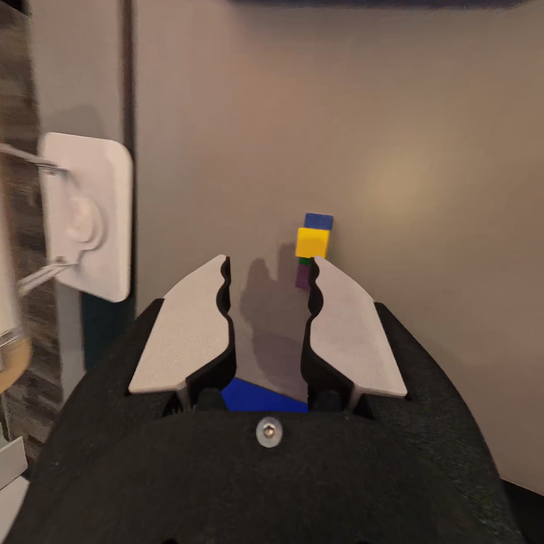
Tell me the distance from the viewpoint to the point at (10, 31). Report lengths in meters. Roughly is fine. 1.22 meters
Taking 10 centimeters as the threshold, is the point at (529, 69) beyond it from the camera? yes
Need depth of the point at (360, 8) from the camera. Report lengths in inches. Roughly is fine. 8 inches
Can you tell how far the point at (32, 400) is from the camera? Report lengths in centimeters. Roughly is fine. 198 centimeters
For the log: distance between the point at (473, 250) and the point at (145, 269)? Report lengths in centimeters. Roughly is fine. 38 centimeters
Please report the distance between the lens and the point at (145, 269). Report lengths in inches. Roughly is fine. 13 inches
